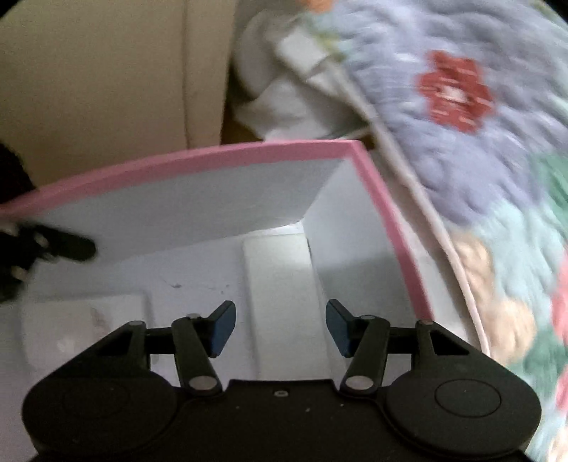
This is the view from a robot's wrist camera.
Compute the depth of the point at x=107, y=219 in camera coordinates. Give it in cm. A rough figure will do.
12 cm

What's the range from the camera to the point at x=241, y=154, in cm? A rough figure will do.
12 cm

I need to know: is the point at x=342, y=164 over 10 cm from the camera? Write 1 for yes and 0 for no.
1

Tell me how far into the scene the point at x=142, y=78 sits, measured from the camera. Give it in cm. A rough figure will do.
13 cm

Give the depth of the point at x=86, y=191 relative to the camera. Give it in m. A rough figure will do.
0.10 m

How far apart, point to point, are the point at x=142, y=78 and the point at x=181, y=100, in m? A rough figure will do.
0.04 m

